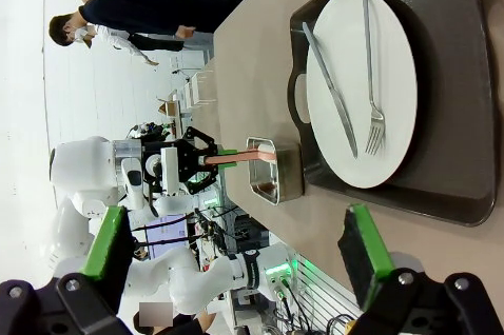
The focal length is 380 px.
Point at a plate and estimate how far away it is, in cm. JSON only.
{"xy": [338, 30], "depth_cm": 51.2}
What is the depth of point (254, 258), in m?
1.16
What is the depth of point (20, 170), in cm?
361.1
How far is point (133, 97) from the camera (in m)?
4.02
